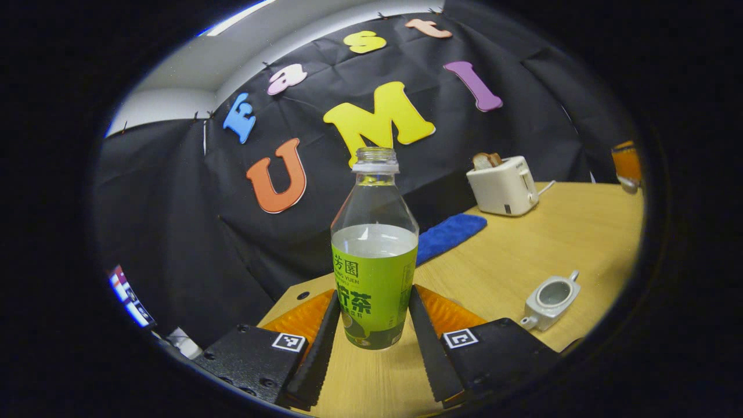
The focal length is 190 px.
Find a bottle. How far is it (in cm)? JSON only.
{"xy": [375, 225], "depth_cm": 10.5}
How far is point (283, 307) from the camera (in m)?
0.463
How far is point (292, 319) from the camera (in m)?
0.090
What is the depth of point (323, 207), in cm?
63.6
